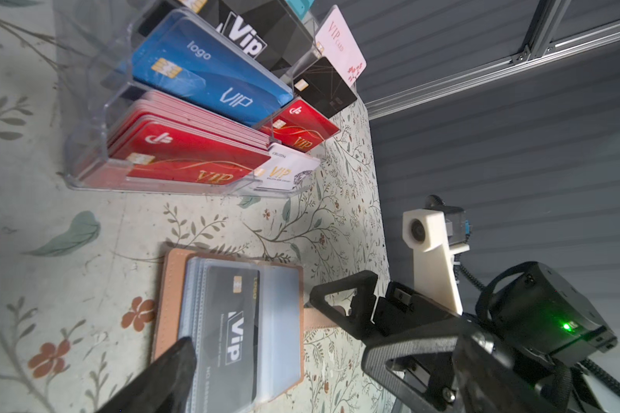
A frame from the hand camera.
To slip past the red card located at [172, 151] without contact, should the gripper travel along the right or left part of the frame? Right.
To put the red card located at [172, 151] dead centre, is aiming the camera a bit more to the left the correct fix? Yes.
